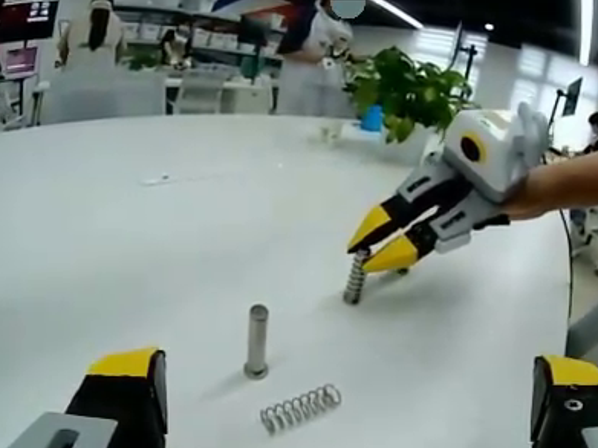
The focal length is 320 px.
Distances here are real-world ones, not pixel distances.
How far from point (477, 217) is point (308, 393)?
7.70 inches

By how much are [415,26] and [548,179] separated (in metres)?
5.43

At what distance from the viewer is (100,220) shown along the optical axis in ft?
1.15

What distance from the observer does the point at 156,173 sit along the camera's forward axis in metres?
0.52

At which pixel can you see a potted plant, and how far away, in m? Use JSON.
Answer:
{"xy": [410, 89], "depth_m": 0.773}

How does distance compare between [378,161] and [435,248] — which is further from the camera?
[378,161]

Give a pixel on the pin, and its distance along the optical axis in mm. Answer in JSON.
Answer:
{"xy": [254, 341], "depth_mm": 191}

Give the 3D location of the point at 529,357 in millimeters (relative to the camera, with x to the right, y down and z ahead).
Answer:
(207, 130, 226)

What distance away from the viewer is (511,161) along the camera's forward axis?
209mm

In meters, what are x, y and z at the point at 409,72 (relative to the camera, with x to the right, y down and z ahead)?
(0.286, -0.411, 0.768)

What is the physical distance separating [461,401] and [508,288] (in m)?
0.21

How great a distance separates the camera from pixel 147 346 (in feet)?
0.69

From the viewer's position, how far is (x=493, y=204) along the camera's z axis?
0.24m

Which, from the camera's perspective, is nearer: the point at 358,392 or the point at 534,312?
the point at 358,392

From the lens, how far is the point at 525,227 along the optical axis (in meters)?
0.55

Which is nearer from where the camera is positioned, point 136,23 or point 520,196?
point 520,196

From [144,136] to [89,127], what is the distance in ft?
0.76

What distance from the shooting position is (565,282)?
357mm

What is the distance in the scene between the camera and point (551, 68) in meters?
3.15
